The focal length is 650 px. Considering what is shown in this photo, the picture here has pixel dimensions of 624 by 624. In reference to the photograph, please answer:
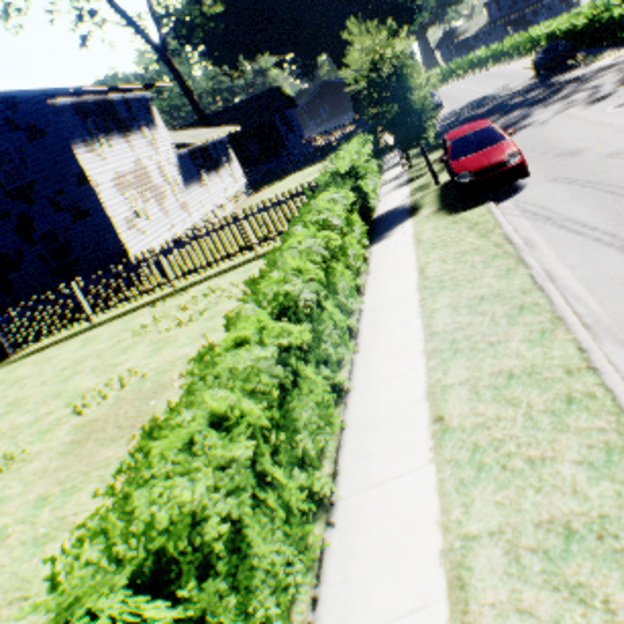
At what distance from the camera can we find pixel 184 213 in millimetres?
34977

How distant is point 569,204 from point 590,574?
9332mm

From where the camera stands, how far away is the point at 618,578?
457 cm

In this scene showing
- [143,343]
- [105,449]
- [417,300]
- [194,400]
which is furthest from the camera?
[143,343]

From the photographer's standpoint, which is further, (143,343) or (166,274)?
(166,274)

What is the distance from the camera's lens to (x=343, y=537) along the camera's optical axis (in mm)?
6661

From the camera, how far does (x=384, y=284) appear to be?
1317cm

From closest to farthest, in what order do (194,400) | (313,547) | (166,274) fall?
(313,547) → (194,400) → (166,274)

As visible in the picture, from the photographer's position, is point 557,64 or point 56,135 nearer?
point 56,135

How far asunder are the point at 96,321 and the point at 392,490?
2014cm

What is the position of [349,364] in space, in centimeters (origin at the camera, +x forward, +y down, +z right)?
(1034, 74, 63)

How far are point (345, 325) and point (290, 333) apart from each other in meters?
2.85

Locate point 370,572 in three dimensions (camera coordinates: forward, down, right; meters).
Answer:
(6.04, 2.15, 0.55)

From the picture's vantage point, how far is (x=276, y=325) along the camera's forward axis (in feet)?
26.4

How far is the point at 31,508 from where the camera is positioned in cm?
1161

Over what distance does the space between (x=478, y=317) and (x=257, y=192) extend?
3791 cm

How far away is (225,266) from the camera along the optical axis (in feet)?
79.1

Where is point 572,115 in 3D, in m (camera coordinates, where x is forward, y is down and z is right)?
(21.27, -6.95, 9.20)

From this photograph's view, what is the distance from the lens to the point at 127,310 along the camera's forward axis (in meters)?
24.4

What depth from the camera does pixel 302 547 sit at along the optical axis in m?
6.29

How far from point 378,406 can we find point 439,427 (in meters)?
1.31

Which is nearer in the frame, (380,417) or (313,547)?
(313,547)

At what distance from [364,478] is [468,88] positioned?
53602mm
